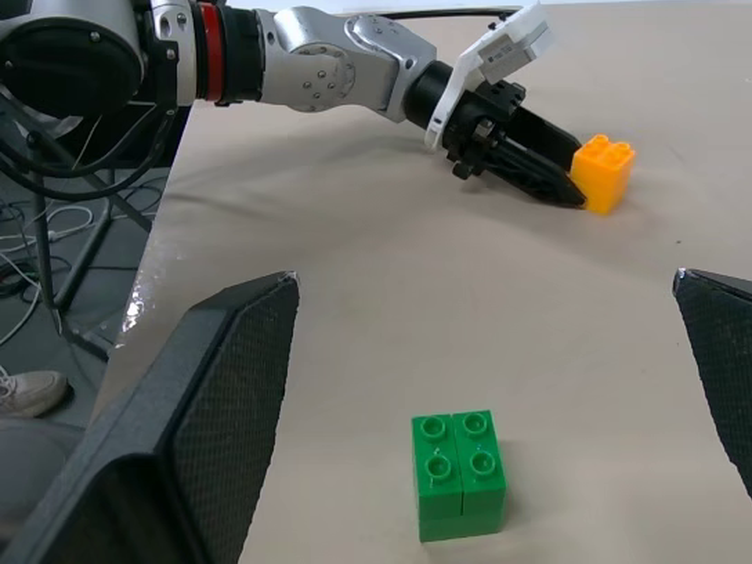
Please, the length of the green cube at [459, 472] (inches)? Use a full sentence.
Along its longest axis, the green cube at [459, 472] measures 1.8 inches.
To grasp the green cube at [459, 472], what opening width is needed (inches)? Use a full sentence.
The green cube at [459, 472] has a width of 1.2 inches.
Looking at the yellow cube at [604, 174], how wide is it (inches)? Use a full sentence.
The yellow cube at [604, 174] is roughly 1.6 inches across.
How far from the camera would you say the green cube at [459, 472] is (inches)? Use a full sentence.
The range from the camera to the green cube at [459, 472] is 7.7 inches.
